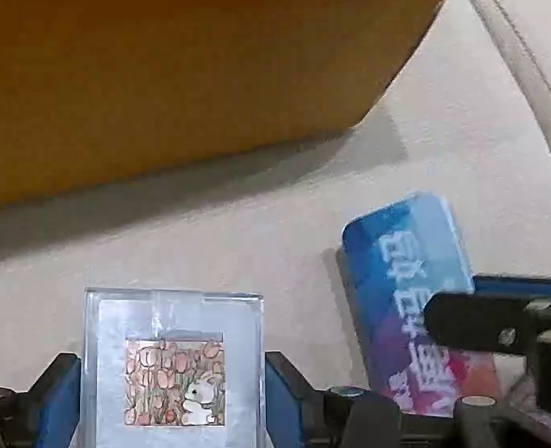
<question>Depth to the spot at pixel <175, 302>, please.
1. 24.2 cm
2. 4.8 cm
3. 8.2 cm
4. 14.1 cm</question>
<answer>4</answer>
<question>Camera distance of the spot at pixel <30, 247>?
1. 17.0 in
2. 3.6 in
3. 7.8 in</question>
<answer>3</answer>
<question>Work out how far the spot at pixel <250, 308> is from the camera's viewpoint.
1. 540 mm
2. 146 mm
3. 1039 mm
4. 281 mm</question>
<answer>2</answer>
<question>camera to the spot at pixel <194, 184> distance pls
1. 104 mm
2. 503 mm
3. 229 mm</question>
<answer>3</answer>
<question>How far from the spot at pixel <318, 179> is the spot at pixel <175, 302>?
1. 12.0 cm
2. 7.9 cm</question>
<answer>1</answer>
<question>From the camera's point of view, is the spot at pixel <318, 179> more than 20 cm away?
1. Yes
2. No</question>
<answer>1</answer>
